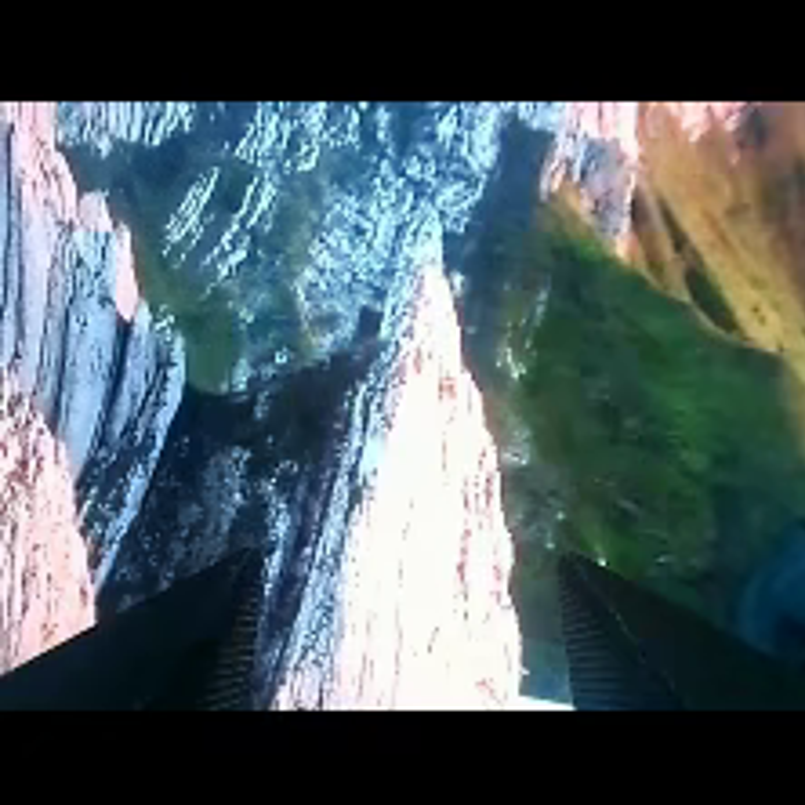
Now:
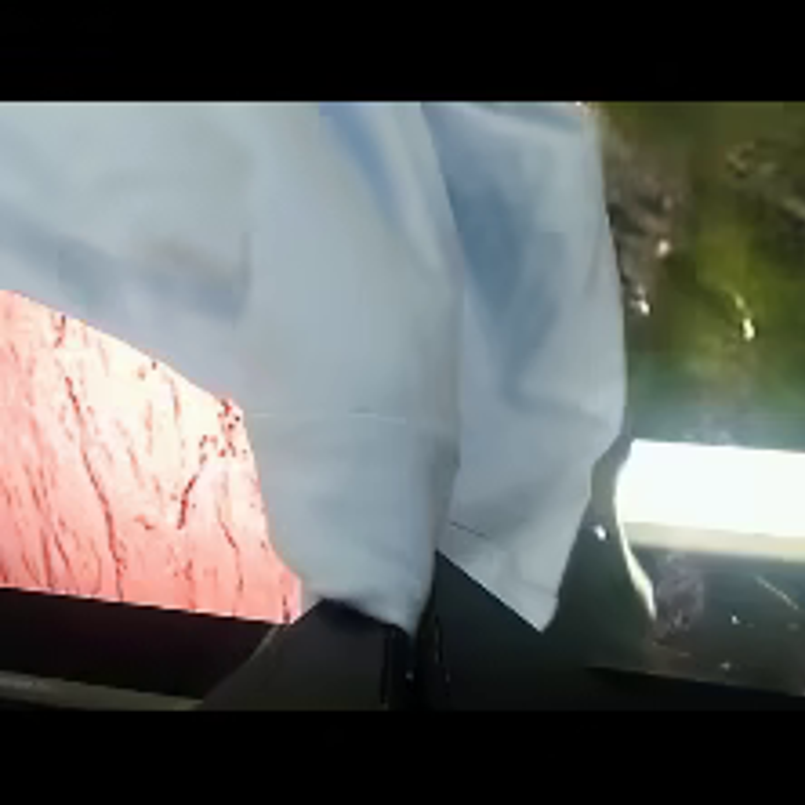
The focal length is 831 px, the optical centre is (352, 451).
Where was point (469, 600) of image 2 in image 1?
on the gripper
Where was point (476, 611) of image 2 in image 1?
on the gripper
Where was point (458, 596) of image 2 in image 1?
on the gripper
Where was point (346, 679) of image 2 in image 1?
on the gripper
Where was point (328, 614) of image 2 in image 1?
on the gripper
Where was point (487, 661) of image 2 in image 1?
on the gripper
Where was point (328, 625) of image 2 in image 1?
on the gripper
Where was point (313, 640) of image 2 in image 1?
on the gripper
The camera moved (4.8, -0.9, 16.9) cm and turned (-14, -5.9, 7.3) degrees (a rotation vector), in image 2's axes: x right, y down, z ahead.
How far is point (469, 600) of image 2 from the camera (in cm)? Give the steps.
Same point in image 1: it moves with the camera, so can't triangulate
Depth by eye ≈ 13.7 cm
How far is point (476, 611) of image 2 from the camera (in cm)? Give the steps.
Same point in image 1: it moves with the camera, so can't triangulate
Depth by eye ≈ 13.2 cm
